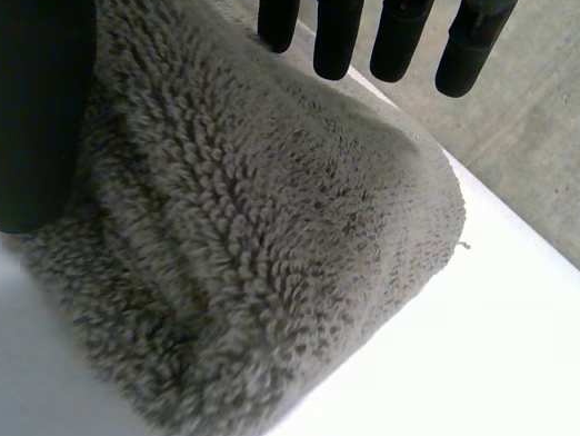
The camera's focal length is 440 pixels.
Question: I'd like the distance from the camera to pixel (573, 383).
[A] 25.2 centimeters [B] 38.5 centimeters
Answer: A

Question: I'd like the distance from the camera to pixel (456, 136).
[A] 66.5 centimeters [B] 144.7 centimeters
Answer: A

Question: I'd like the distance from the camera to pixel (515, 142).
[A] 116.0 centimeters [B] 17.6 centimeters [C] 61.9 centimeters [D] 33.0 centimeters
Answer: C

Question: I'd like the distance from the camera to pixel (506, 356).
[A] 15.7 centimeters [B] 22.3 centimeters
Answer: B

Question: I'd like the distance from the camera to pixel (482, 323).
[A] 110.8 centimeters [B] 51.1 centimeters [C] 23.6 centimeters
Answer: C

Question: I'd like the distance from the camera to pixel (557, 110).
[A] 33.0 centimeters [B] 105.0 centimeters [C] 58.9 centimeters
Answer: C

